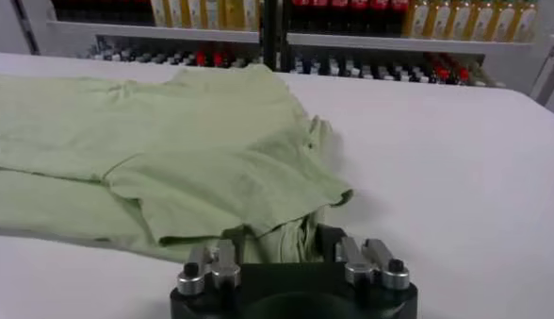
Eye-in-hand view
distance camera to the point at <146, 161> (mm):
292
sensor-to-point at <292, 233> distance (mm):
246
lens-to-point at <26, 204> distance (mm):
262
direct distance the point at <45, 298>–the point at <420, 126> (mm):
424
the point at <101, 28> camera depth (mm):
1262
